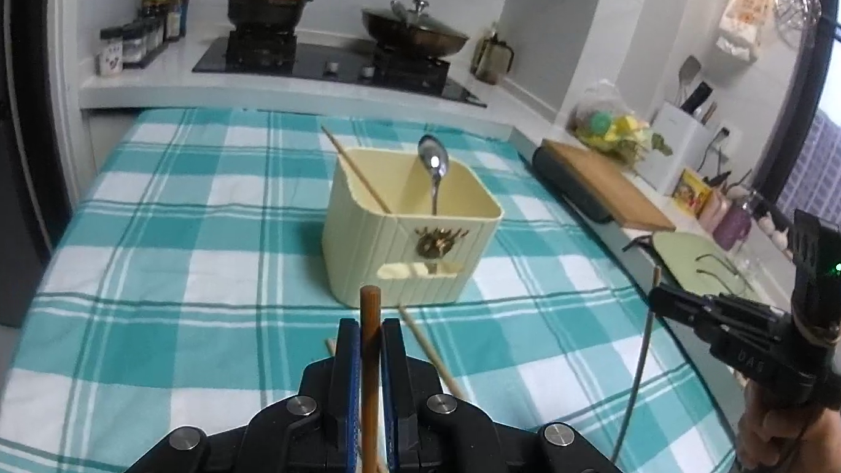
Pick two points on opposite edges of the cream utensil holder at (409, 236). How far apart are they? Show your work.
Actual span: about 17.7 cm
Edges: (410, 306), (415, 151)
Span in the image = sqrt((415 - 410)^2 + (306 - 151)^2) = 155 px
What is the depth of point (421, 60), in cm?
97.9
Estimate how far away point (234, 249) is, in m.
0.417
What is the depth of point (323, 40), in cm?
115.6
